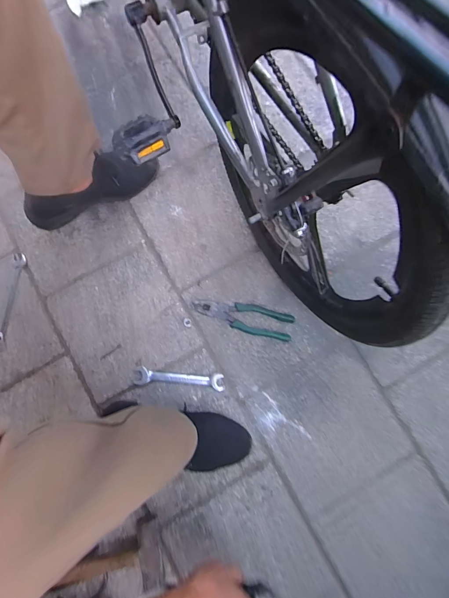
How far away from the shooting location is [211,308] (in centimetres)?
69.7

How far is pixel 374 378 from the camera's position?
678 mm

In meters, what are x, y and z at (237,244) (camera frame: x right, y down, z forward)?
(0.028, -0.113, 0.728)

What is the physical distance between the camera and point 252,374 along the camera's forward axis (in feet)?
2.25

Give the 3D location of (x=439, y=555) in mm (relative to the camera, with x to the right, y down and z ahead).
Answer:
(382, 456, 619)

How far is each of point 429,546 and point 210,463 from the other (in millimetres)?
417

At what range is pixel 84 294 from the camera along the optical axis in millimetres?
721

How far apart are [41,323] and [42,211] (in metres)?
0.22

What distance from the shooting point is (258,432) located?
2.193 feet

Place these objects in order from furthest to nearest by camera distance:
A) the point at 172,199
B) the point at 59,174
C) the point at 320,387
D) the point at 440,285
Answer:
the point at 172,199 > the point at 320,387 > the point at 59,174 > the point at 440,285

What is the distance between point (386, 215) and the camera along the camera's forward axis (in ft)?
2.39

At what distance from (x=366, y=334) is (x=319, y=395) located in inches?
8.46

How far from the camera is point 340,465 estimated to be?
637 mm

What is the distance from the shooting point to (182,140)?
76.5cm

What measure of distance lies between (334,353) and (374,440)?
173 mm

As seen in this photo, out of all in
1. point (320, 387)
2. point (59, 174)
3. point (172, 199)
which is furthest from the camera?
point (172, 199)

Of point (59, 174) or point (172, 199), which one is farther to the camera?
point (172, 199)

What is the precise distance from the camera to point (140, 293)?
2.358 feet

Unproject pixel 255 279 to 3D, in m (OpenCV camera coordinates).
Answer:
(0.063, -0.041, 0.717)

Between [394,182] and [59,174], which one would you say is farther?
[59,174]

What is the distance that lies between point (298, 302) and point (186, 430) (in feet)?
1.10

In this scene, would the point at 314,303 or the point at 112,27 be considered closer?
the point at 314,303

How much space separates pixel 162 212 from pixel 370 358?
1.713ft
